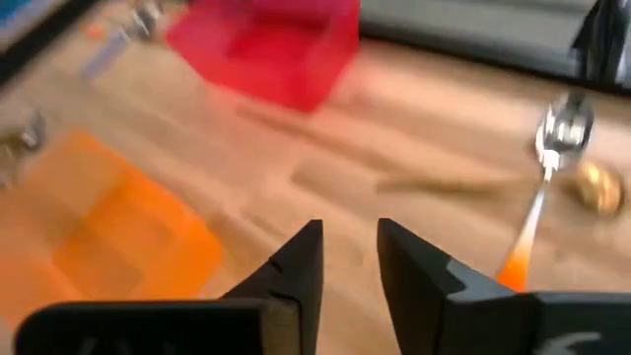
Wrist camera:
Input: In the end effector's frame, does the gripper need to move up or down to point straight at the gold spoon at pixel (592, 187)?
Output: It's down in the gripper's frame.
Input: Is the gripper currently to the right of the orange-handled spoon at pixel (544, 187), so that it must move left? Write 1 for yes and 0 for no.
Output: 0
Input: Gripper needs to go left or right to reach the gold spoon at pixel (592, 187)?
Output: That's right.
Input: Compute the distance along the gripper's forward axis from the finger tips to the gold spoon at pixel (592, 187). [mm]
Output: Around 119 mm forward.
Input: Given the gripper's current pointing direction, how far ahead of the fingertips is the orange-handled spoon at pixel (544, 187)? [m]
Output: About 0.13 m, forward only.
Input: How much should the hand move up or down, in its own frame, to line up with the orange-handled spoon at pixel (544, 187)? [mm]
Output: It's 35 mm down.
